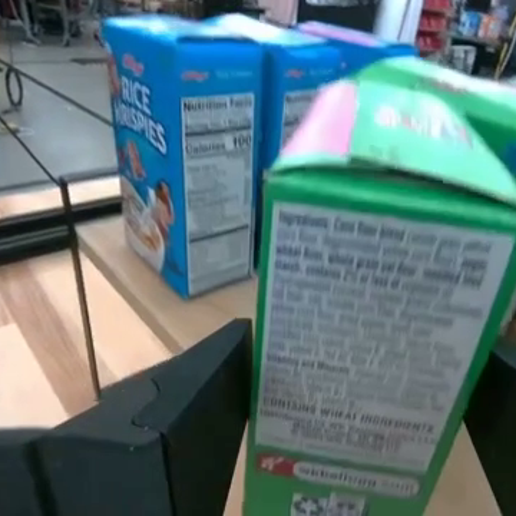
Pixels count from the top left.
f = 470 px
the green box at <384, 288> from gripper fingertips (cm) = 3.0
